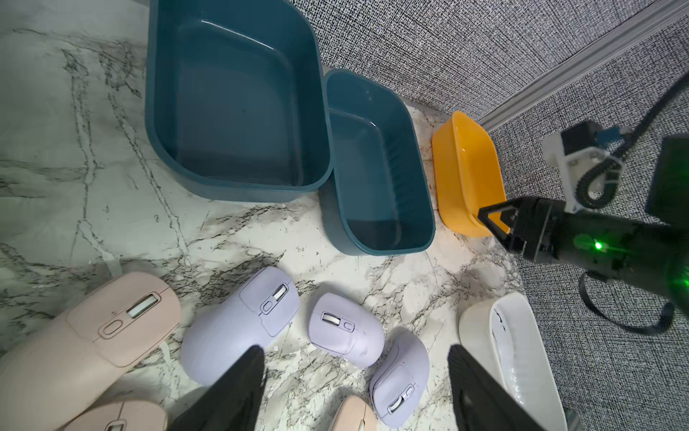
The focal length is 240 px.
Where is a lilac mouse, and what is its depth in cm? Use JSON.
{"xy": [345, 331], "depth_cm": 25.9}
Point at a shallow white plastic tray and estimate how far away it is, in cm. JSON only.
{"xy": [513, 369], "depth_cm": 43.9}
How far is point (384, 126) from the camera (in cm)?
40.5
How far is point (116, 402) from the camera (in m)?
0.171
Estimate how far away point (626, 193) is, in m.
0.495
